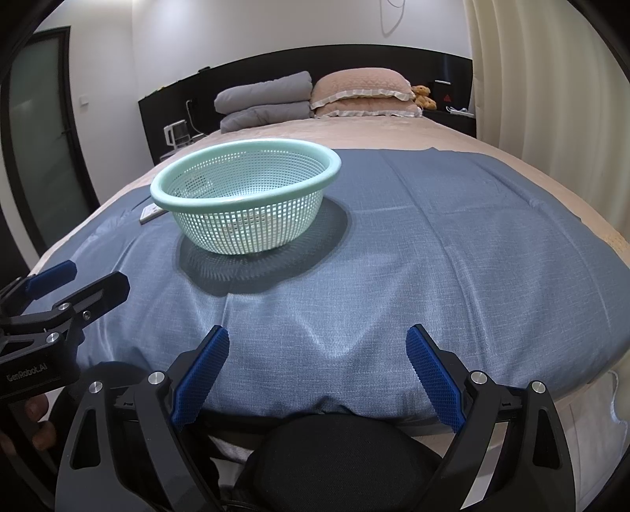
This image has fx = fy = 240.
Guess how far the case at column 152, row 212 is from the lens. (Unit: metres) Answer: Roughly 0.38 m
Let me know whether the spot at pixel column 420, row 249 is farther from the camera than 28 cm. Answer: No
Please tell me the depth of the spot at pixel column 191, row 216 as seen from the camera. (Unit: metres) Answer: Roughly 0.19 m
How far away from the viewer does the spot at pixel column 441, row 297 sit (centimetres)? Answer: Roughly 18 cm
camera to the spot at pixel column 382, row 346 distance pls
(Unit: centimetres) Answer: Roughly 16 cm
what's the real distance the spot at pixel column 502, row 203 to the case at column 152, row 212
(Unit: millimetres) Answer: Roughly 601 mm
